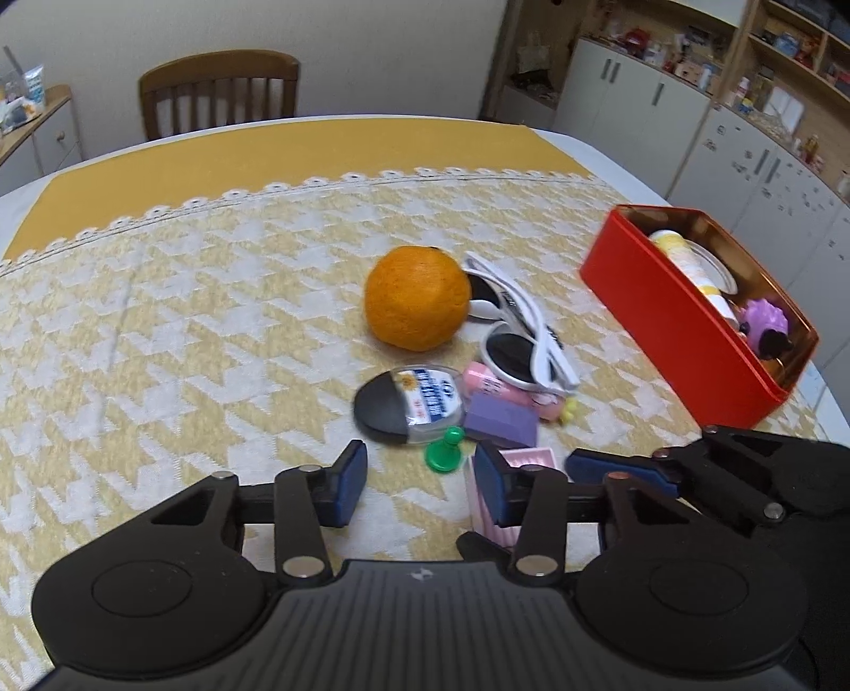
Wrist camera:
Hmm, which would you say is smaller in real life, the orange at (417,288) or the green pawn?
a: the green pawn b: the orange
a
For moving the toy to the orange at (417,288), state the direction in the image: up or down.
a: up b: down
a
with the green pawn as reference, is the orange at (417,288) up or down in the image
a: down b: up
b
